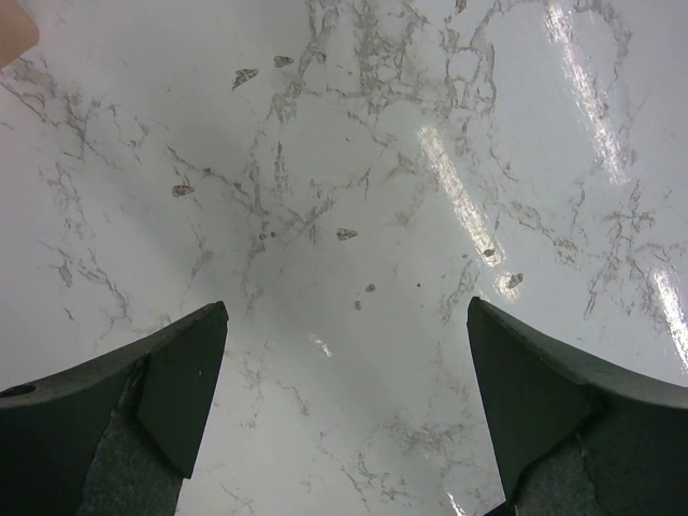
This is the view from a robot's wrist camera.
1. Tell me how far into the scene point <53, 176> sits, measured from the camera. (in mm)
199 millimetres
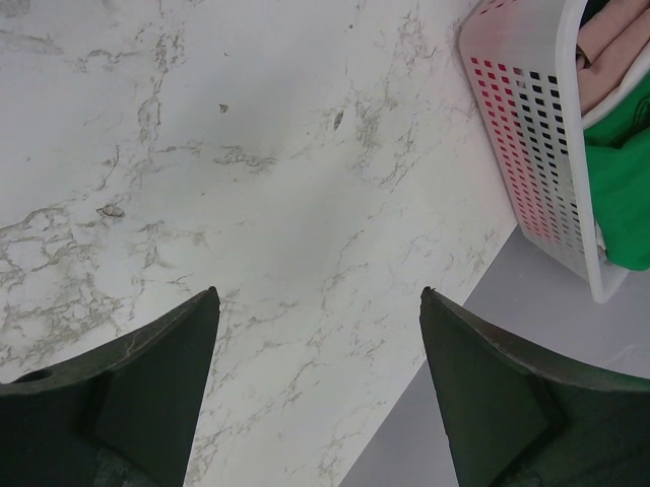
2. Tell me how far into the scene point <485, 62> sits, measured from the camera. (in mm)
281 millimetres
